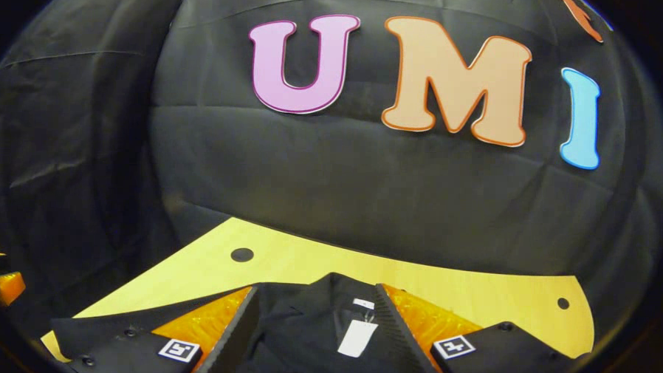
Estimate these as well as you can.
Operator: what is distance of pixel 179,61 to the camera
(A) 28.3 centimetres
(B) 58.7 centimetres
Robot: B
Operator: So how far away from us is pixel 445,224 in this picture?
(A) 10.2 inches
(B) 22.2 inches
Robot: B
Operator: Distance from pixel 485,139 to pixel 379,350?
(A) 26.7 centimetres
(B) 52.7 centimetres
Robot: B
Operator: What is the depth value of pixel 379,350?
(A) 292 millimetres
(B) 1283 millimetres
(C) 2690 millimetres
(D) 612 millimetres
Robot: A
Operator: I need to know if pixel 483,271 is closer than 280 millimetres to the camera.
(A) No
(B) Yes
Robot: A
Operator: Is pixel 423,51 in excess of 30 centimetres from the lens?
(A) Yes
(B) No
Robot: A
